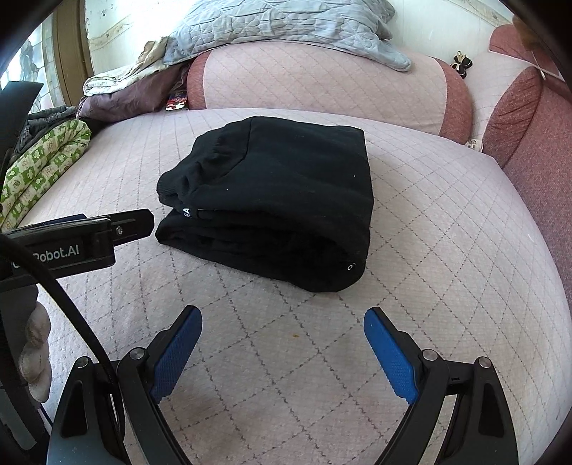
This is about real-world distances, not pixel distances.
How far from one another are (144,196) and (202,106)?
437 millimetres

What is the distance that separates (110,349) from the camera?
116mm

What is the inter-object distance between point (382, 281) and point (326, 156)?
0.111m

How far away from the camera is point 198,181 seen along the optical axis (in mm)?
154

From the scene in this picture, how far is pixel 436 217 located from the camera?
195 mm

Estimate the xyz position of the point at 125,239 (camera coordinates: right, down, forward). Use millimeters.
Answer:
(-92, -4, 105)

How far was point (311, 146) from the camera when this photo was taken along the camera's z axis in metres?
0.182

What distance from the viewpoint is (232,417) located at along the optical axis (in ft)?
0.320

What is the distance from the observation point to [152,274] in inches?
6.39

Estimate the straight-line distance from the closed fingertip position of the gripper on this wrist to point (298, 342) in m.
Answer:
0.026

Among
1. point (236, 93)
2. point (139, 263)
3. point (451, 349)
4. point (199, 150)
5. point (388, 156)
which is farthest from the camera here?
point (236, 93)

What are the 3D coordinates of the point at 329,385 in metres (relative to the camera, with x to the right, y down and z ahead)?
(0.028, 0.083, 0.110)

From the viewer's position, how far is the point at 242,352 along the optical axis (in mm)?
126

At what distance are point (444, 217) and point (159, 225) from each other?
292 millimetres

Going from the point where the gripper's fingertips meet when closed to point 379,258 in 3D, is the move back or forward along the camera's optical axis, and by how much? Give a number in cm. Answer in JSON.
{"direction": "forward", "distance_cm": 3.8}

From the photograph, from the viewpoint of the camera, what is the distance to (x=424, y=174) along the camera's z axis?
244 millimetres

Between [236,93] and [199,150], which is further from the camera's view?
[236,93]

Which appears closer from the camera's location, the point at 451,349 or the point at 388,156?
the point at 451,349

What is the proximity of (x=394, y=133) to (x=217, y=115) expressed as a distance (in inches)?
14.78

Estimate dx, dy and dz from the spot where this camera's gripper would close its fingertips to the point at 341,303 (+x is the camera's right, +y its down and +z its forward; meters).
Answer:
(0.040, 0.003, 0.016)

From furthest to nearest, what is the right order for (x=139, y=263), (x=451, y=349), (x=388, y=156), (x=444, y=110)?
(x=444, y=110) > (x=388, y=156) > (x=139, y=263) > (x=451, y=349)

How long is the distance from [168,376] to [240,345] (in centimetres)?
6.6

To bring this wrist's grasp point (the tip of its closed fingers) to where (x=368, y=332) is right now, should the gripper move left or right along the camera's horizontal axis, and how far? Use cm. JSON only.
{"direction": "right", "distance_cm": 4.5}

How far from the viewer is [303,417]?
0.098 meters

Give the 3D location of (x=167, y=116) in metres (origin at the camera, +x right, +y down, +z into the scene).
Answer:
(-0.321, -0.361, 0.475)

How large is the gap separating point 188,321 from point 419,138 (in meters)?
0.464

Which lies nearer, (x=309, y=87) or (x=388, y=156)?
(x=388, y=156)
